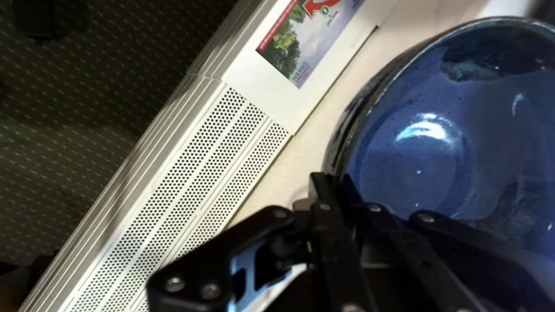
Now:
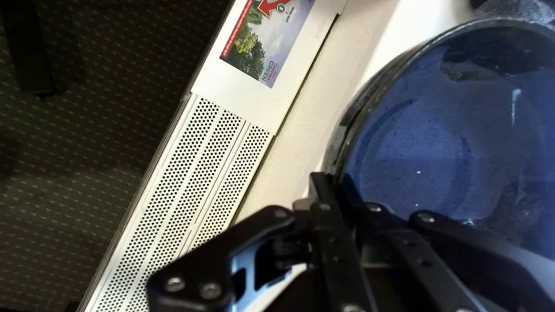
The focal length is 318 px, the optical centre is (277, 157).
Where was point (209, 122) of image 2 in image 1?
[232, 112]
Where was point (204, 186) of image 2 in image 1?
[215, 178]
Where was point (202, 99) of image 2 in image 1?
[230, 89]
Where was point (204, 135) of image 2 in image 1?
[226, 125]
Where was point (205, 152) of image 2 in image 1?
[224, 142]
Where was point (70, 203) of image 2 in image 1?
[53, 156]
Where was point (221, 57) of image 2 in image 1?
[257, 49]
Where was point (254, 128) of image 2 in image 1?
[274, 125]
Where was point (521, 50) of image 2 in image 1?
moved
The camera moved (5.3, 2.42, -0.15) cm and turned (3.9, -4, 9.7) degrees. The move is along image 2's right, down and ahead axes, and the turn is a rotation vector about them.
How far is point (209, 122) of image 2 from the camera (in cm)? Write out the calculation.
Same point in image 1: (232, 112)
Lens distortion: small
With the camera's turn undone = (232, 112) rotated by (-3.9, 4, -9.7) degrees = (250, 140)
Shift in x = 250 - 209 = 41 px
Pixels from centre = 250 - 277 = -27 px
Depth = (focal length × move right - pixels from centre × move ahead) / shift = (318 × 5.3 - (-27) × (-0.15)) / 41 = (1685.4 - 4.05) / 41 = 1681.35 / 41 = 41.0 cm
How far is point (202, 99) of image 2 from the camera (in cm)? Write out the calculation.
Same point in image 1: (230, 89)
Lens distortion: small
With the camera's turn undone = (230, 89) rotated by (-3.9, 4, -9.7) degrees = (244, 119)
Shift in x = 244 - 202 = 42 px
Pixels from centre = 244 - 277 = -33 px
Depth = (focal length × move right - pixels from centre × move ahead) / shift = (318 × 5.3 - (-33) × (-0.15)) / 42 = (1685.4 - 4.95) / 42 = 1680.45 / 42 = 40.0 cm
